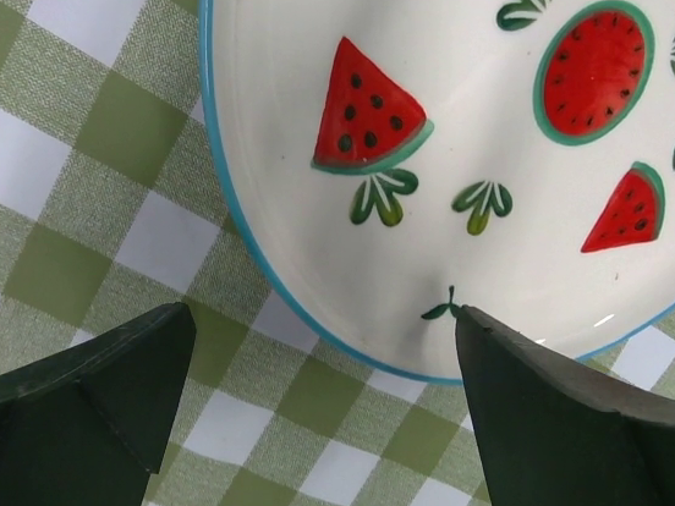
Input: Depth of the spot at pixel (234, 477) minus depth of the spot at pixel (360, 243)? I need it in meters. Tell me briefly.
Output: Depth-wise, the spot at pixel (234, 477) exceeds the spot at pixel (360, 243) by 0.023 m.
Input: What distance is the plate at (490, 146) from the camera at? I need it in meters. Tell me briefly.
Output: The estimated depth of the plate at (490, 146) from the camera is 0.154 m.
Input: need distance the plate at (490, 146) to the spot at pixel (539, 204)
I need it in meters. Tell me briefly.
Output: distance from the plate at (490, 146) to the spot at pixel (539, 204) is roughly 0.028 m
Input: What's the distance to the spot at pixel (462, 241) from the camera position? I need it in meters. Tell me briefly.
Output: Measured from the camera, the spot at pixel (462, 241) is 0.160 m away.
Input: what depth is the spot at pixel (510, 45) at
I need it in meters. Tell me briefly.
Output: The estimated depth of the spot at pixel (510, 45) from the camera is 0.146 m.
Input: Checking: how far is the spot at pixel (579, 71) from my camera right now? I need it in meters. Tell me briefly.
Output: From where the picture was taken, the spot at pixel (579, 71) is about 0.153 m away.
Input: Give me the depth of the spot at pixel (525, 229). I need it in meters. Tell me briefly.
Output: The spot at pixel (525, 229) lies at roughly 0.164 m from the camera.
